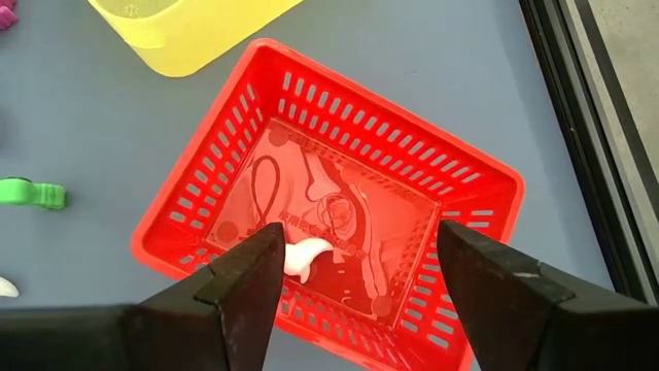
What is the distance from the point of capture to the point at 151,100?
0.655 ft

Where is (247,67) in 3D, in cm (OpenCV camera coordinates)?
(-3.7, -5.4, 15.3)

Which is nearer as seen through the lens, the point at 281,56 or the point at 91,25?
the point at 281,56

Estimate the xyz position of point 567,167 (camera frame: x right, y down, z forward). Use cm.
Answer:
(17.6, -1.4, 24.3)

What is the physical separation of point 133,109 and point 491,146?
23.4 centimetres

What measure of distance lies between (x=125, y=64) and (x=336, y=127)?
134 millimetres

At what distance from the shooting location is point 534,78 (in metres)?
0.253

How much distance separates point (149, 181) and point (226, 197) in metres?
0.045

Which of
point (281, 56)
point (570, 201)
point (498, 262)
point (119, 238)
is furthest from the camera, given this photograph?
point (570, 201)

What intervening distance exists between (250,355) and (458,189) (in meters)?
0.154

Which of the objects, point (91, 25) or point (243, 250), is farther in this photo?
point (91, 25)

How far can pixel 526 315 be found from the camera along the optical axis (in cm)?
6.6

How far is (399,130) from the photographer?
0.171m

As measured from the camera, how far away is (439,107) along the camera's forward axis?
0.234 metres

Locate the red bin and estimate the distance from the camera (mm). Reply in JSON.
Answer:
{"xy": [320, 134], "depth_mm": 202}

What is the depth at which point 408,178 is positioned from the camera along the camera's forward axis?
206mm

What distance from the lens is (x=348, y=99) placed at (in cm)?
16.7

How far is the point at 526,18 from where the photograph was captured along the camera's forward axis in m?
0.261
